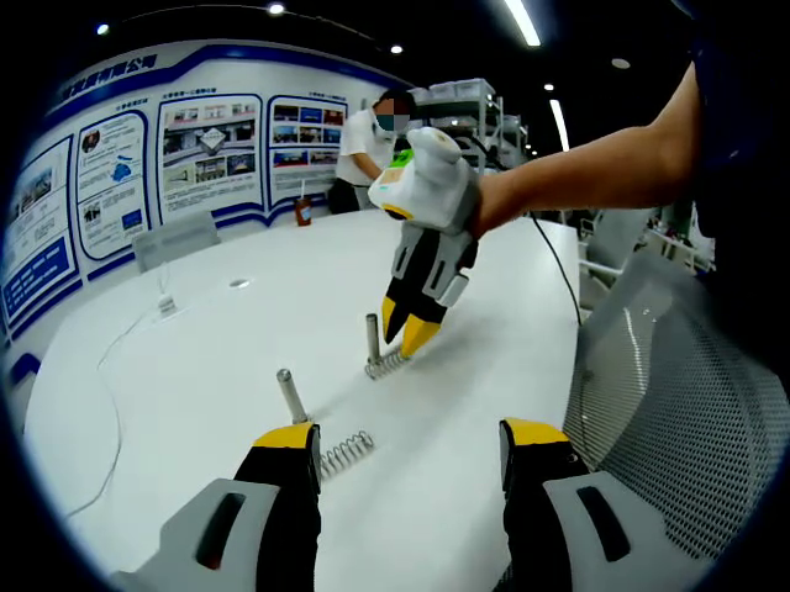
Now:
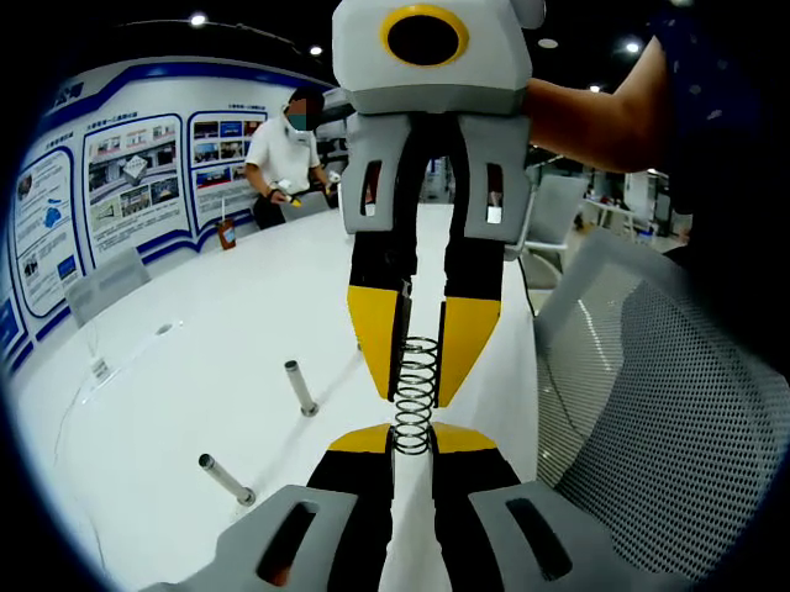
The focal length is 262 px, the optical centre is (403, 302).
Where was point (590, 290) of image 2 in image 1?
[632, 304]
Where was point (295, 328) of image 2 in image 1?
[369, 298]
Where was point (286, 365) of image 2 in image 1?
[367, 316]
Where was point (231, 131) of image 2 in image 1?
[311, 117]
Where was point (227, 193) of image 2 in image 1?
[303, 175]
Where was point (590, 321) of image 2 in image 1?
[632, 332]
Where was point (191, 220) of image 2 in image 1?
[265, 195]
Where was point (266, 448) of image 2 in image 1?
[329, 386]
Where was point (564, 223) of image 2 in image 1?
[624, 251]
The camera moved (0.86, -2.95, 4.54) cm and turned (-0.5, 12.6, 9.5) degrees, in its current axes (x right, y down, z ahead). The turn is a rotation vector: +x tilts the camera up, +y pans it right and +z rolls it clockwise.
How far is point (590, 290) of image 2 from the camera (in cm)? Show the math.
Match in image 1: (632, 304)
Lens distortion: too large to triangulate
Estimated depth ≈ 25.6 cm
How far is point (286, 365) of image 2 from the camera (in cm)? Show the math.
Match in image 1: (367, 316)
Lens distortion: too large to triangulate
Estimated depth ≈ 19.1 cm
